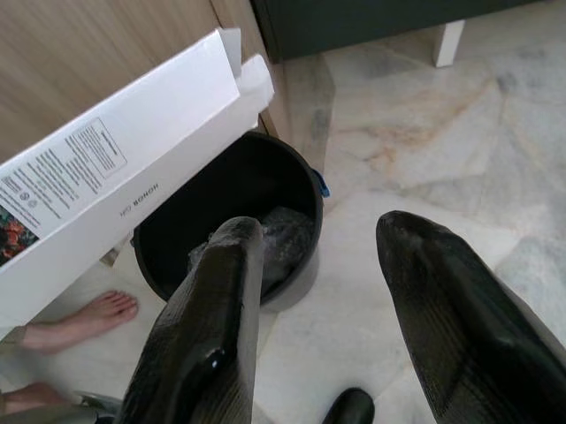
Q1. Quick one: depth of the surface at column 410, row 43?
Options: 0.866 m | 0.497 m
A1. 0.866 m

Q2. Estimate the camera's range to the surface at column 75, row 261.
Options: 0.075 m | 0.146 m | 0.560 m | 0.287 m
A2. 0.287 m

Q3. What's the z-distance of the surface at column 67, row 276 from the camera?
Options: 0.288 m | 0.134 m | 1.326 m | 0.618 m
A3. 0.288 m

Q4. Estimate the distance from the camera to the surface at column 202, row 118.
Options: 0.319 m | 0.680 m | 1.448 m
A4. 0.319 m

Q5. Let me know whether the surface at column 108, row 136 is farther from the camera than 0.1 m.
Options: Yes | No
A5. Yes

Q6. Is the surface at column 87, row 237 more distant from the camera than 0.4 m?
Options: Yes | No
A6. No

